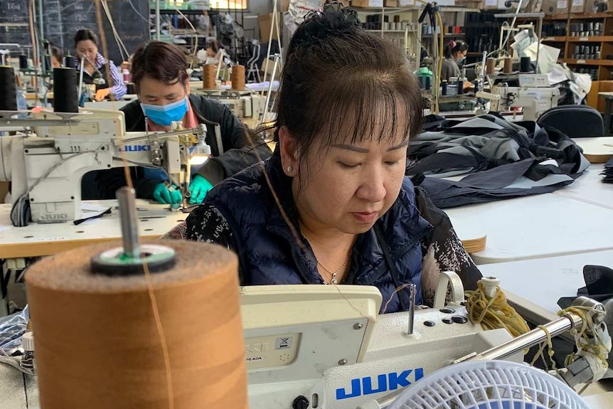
* **the blue surgical mask near (x=166, y=112) distance from viewpoint:** 318cm.
* **depth offset the man wearing blue face mask near (x=185, y=109) relative to the surface at (x=325, y=67):** 128cm.
* **viewer distance to the surface at (x=351, y=179):** 186cm.
* **the surface at (x=385, y=242) range from camera:** 206cm.
* **straight-line distance the blue surgical mask near (x=166, y=112) to the man wearing blue face mask near (x=185, y=109):** 7cm.
* **depth at the surface at (x=425, y=277):** 216cm.
